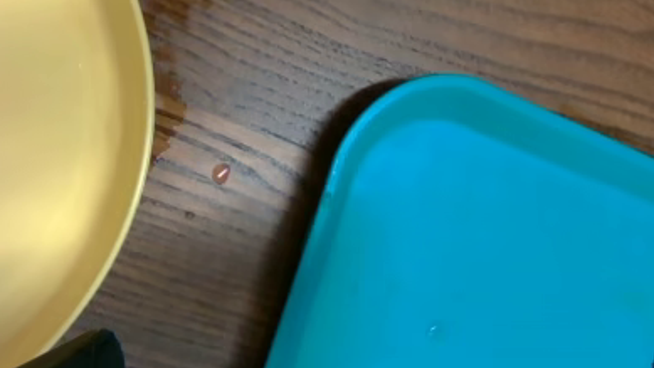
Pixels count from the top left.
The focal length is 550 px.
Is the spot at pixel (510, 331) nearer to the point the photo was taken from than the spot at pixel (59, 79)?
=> no
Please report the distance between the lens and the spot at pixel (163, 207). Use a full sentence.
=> The estimated depth of the spot at pixel (163, 207) from the camera is 7.2 inches.
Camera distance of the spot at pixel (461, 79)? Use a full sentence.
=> From where the picture was taken, the spot at pixel (461, 79) is about 7.6 inches away.
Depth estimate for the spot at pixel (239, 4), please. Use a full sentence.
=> Looking through the camera, the spot at pixel (239, 4) is about 7.3 inches away.
